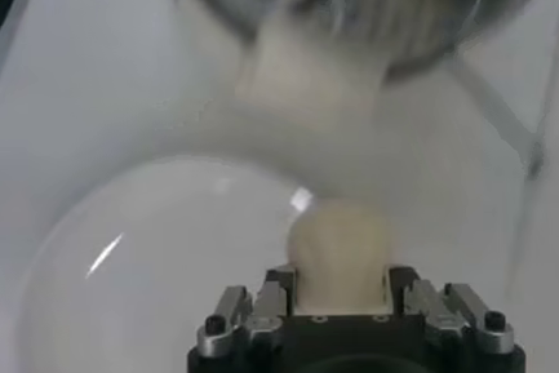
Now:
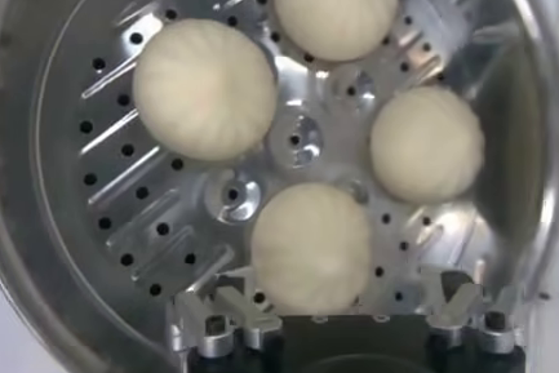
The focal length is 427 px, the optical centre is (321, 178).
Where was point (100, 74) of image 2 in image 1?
out of view
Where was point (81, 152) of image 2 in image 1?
out of view
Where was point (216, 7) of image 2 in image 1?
out of view
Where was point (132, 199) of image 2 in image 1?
out of view
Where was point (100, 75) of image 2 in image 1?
out of view
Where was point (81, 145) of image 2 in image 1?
out of view
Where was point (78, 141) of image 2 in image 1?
out of view
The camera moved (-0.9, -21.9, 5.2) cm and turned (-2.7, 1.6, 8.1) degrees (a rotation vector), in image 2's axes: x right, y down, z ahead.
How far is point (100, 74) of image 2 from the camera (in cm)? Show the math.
Match in image 1: out of view, so can't triangulate
Depth by eye ~ 23.2 cm
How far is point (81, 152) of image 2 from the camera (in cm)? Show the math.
Match in image 1: out of view, so can't triangulate
Depth by eye ~ 22.7 cm
